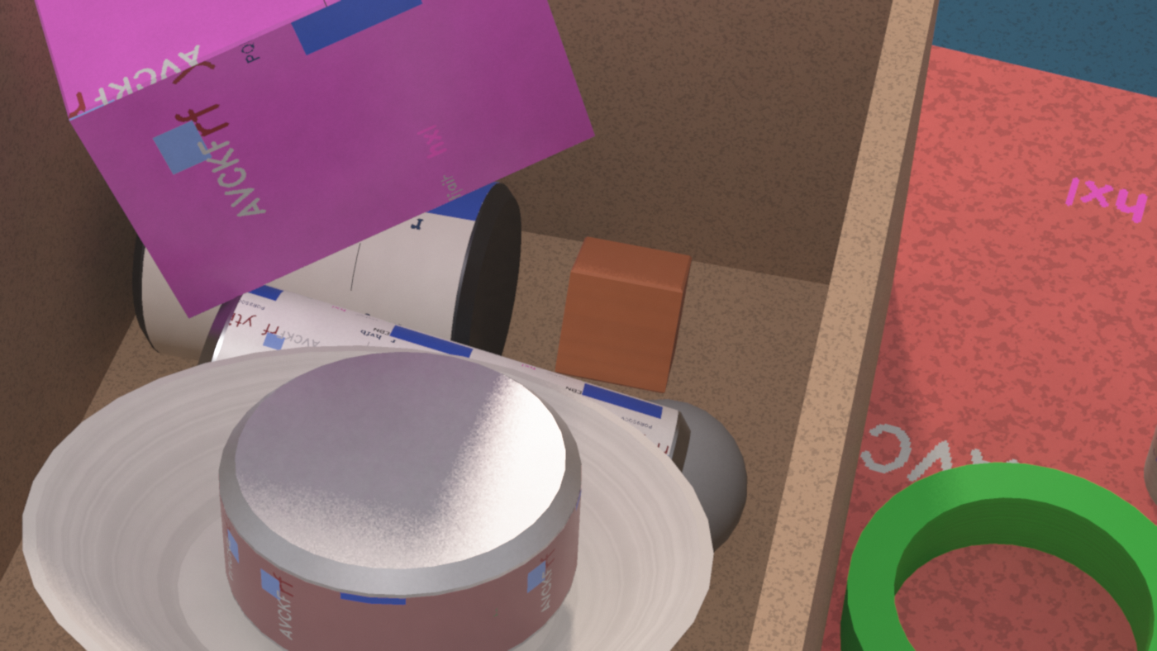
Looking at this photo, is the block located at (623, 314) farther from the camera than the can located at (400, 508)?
Yes.
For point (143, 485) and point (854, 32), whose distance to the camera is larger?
Between point (854, 32) and point (143, 485), the one that lies farther from the camera is point (854, 32).
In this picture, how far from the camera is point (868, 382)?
Measured from the camera, point (868, 382) is 0.651 m away.
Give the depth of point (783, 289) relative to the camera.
Point (783, 289) has a depth from the camera of 0.752 m.
